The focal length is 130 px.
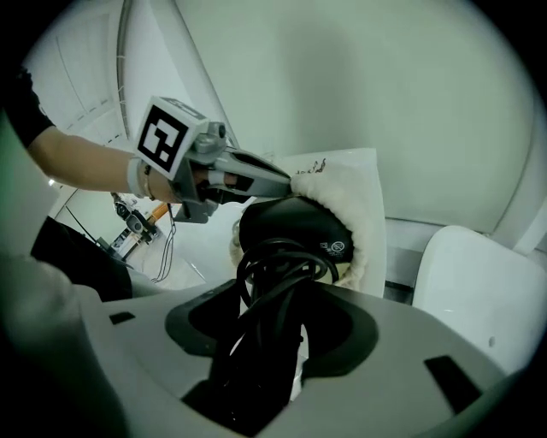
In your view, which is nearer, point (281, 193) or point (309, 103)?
point (281, 193)

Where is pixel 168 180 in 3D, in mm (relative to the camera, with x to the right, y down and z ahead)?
(-122, -42, 123)

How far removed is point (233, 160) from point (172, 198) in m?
0.097

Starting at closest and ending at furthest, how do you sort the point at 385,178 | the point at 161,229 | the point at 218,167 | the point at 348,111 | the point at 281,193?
the point at 218,167
the point at 281,193
the point at 348,111
the point at 385,178
the point at 161,229

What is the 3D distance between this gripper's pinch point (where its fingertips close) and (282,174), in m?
0.131

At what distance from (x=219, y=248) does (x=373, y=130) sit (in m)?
0.823

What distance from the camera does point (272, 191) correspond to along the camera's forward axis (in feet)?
0.550

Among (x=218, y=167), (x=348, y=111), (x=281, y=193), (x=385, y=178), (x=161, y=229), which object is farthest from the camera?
(x=161, y=229)

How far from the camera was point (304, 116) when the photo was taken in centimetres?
47.1

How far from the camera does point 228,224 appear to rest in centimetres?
65.5

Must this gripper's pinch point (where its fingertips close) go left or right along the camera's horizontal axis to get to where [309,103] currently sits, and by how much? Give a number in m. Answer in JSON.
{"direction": "right", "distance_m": 0.156}

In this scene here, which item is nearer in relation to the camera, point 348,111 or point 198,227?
point 348,111

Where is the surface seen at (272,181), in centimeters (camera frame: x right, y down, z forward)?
(-0.2, -4.5, 15.9)

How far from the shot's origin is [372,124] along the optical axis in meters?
0.355

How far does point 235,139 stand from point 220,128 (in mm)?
740

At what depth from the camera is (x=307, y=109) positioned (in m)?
0.444

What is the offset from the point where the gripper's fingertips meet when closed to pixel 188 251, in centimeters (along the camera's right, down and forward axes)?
(-40.5, 11.4, 44.2)

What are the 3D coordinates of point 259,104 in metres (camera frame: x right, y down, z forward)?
(-0.071, -0.560, 0.520)

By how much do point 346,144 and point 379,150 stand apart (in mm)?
143

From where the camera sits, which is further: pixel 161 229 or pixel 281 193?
pixel 161 229

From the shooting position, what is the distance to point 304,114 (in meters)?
0.462

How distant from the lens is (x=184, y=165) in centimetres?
11.4

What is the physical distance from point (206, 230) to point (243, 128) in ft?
2.053

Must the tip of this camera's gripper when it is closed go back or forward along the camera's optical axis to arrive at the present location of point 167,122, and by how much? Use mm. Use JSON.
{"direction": "back", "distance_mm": 23}

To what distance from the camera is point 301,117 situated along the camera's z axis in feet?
1.578

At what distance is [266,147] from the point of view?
27.23 inches

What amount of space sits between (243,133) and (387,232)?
988 mm
